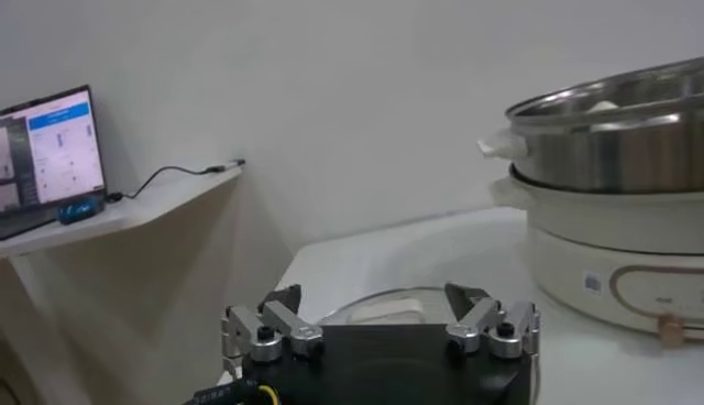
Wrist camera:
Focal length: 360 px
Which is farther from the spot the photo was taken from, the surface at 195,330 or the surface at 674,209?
The surface at 195,330
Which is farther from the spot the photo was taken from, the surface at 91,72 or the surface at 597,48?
The surface at 91,72
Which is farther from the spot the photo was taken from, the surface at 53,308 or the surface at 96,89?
The surface at 53,308
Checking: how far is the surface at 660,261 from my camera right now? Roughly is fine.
303 millimetres
